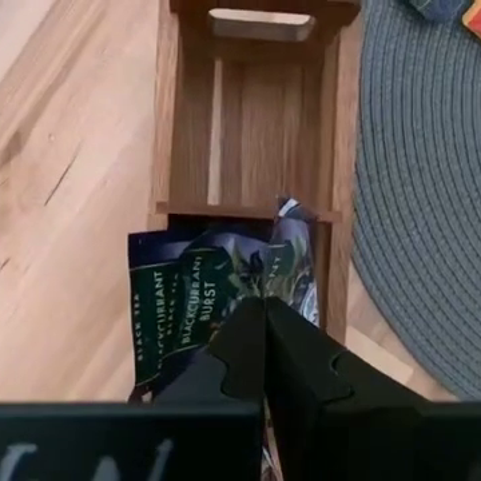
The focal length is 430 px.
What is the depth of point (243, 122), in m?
0.206
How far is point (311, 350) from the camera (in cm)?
7.5
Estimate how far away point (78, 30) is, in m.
0.209
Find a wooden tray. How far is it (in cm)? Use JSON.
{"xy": [257, 82], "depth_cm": 20.4}
